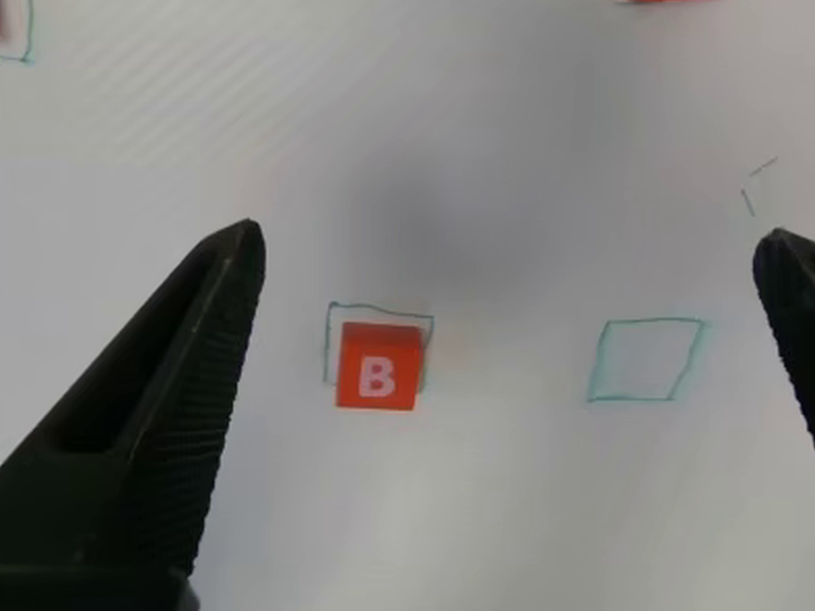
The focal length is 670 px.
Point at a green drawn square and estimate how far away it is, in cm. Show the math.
Position in the image: (650, 347)
Opposite edges: (597, 360), (696, 360)
Size in the image = 696 − 597 = 99 px
True size ≈ 4.4 cm
Depth = focal length × true size / size in the image = 670 × 4.4 / 99 = 29.8 cm
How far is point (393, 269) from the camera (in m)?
0.24
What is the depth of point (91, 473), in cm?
7.6
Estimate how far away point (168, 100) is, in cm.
20.8
